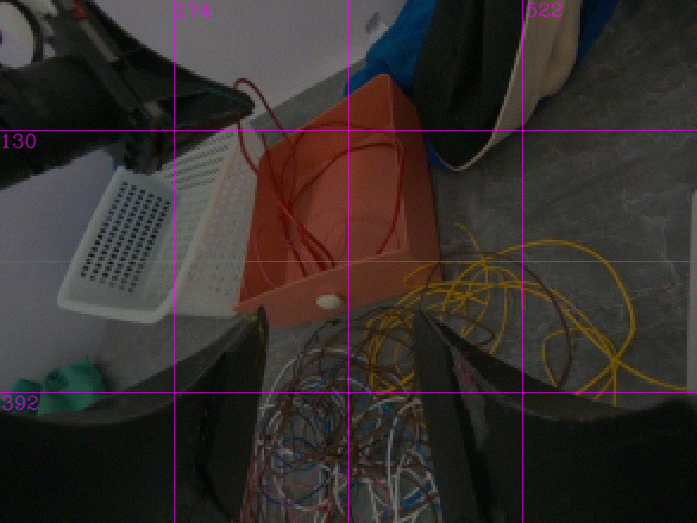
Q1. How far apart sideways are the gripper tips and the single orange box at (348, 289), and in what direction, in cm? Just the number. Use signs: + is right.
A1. 0.5

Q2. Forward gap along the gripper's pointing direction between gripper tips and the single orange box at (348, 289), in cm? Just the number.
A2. 12.7

